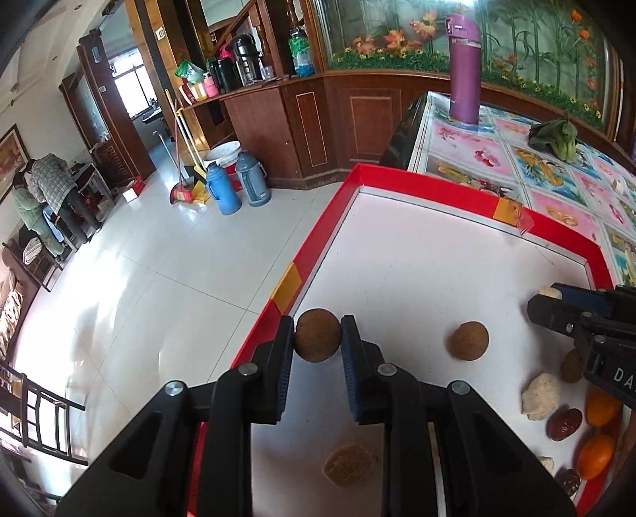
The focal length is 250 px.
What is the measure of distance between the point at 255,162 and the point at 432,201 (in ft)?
4.56

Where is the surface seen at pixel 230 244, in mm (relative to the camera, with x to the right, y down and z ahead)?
(-493, -101, 1365)

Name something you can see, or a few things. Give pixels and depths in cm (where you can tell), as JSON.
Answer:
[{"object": "purple flask", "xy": [463, 68]}, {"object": "red date", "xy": [563, 424]}, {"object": "red-rimmed white tray", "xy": [433, 187], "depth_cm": 17.6}, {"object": "leafy green vegetable", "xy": [557, 137]}, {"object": "round brown fruit", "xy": [317, 335], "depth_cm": 11.0}]

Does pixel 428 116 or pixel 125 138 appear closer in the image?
pixel 428 116

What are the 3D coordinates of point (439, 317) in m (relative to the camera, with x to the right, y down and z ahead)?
(0.074, 0.033, 0.130)

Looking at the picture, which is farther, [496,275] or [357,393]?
[496,275]

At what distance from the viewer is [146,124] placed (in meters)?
2.80

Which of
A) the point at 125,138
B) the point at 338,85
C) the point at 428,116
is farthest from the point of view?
the point at 125,138

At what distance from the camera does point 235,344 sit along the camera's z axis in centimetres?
96.0

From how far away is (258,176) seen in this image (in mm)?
1415

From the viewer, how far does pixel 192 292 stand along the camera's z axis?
1.19 metres

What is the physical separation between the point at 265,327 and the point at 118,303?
1.73 meters

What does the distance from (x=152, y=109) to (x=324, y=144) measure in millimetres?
4106

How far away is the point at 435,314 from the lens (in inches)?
5.21

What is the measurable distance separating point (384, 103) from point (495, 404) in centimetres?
134.7

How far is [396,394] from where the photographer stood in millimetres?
66

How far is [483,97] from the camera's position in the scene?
2.510 ft

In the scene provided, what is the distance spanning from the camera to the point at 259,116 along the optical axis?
3.976ft
